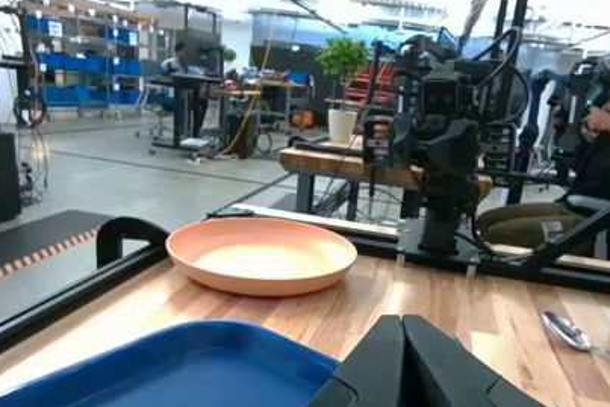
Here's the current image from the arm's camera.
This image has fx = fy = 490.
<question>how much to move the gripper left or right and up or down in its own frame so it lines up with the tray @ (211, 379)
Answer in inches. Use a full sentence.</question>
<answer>The alignment correction needed for the tray @ (211, 379) in the gripper's frame is 5.5 inches to the left and 7.5 inches down.</answer>
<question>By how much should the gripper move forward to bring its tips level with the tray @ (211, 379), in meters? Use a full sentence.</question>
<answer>The forward distance from the fingertips along the tool axis to the tray @ (211, 379) is 0.262 meters.</answer>
